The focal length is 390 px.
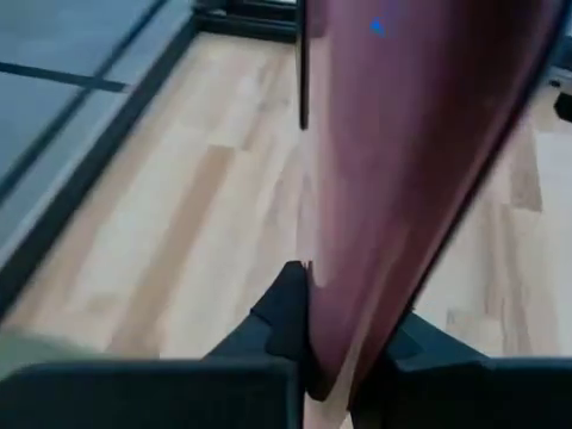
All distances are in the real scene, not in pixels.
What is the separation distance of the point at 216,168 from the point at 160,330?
7.00 inches

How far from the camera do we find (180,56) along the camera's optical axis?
20.90 inches

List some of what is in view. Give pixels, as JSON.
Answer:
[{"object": "phone", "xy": [403, 179]}]

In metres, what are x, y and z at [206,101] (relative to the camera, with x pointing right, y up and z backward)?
(-0.098, 0.139, -0.477)

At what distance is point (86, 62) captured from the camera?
2059mm

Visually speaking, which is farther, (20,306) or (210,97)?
(210,97)

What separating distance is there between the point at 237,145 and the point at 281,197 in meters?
0.088

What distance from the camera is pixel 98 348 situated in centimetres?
30.3

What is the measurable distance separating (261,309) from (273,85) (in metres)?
0.453

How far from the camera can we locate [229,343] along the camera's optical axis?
0.207ft

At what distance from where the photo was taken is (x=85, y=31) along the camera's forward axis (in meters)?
2.232

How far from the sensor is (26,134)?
5.763ft

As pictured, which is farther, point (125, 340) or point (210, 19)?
point (210, 19)

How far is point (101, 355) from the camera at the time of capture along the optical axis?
0.298 m

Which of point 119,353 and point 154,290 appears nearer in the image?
point 119,353

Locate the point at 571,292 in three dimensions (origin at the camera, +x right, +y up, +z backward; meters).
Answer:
(0.243, -0.066, -0.324)

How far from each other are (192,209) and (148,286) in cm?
8.8

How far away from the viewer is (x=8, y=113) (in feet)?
6.039
